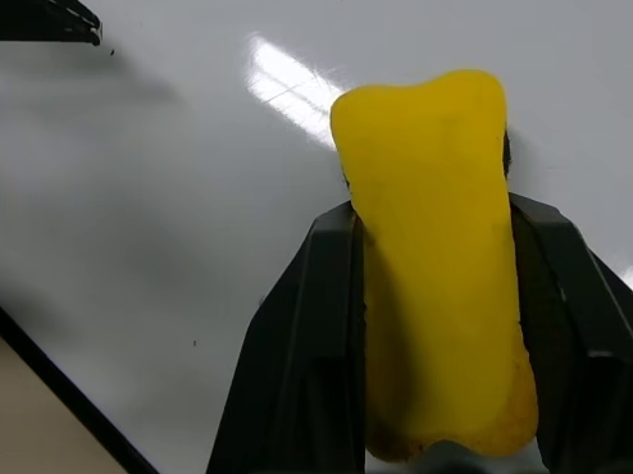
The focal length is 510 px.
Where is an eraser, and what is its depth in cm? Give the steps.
Location: (437, 261)
Opposite edges: (415, 85), (453, 441)
Apparent size = √((453 − 415)² + (441 − 85)²) = 358 px
Real size ≈ 6.4 cm
Depth = focal length × real size / apparent size = 510 × 6.4 / 358 = 9.1 cm
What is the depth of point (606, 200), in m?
0.113
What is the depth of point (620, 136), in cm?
11.7
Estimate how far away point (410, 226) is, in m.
0.089
